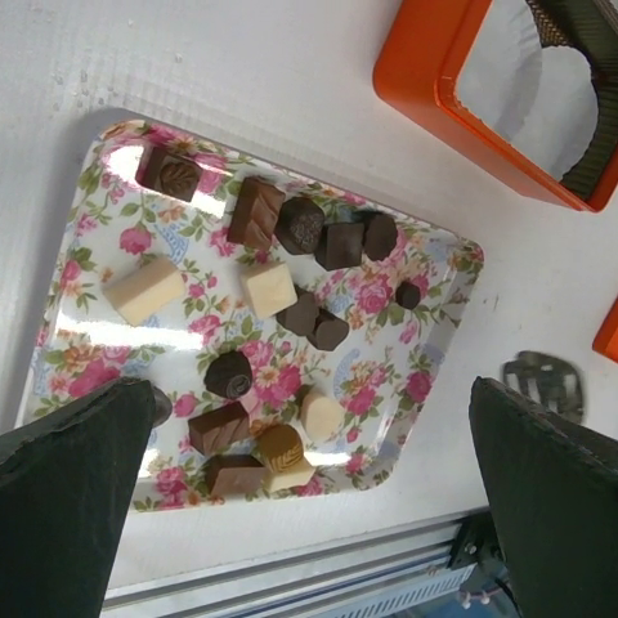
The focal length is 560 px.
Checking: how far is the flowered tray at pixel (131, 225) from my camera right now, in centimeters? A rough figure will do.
roughly 27 centimeters
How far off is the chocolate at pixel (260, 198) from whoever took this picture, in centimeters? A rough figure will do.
roughly 29 centimeters
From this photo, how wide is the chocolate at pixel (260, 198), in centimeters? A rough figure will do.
roughly 2 centimeters
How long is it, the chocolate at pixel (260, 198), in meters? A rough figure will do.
roughly 0.04 meters
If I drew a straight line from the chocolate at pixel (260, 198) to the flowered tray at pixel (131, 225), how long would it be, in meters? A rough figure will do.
roughly 0.07 meters
